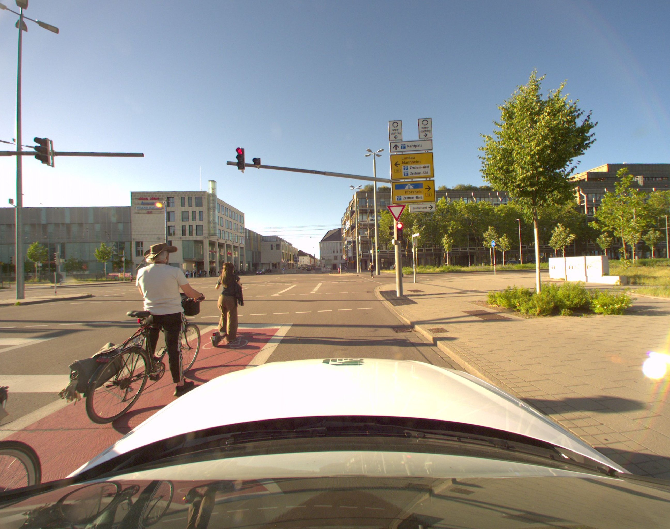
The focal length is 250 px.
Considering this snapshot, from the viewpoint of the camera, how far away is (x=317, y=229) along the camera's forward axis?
37.3 meters

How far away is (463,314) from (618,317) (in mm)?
3066

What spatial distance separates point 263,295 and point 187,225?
59798mm

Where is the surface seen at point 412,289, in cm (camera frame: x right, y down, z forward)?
(395, 143, 1351)

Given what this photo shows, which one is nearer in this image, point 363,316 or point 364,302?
point 363,316

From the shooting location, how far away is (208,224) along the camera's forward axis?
62793mm

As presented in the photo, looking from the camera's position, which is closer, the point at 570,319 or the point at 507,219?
the point at 570,319

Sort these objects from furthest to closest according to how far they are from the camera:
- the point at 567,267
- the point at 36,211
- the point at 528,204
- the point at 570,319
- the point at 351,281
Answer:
the point at 36,211 → the point at 351,281 → the point at 567,267 → the point at 528,204 → the point at 570,319

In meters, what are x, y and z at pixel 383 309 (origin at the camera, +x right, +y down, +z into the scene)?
(1.43, 1.51, 8.16)

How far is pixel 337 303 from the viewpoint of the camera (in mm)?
9664

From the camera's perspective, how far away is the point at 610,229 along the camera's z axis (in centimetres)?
1809

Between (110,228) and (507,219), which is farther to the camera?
(507,219)

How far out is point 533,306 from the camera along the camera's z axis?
20.6 ft

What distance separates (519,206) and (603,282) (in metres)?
10.3

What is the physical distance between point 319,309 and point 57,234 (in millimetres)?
83204

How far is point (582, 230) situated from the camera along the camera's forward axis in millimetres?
59115

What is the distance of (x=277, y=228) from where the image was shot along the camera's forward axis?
3396 cm

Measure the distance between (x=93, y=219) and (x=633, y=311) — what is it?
8562 cm

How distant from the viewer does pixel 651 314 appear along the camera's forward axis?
5578 millimetres

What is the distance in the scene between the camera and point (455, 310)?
23.9 feet

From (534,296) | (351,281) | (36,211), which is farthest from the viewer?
(36,211)

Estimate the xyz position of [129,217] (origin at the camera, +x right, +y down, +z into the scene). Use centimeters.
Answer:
(-5068, -1093, 6043)

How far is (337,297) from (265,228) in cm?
2543
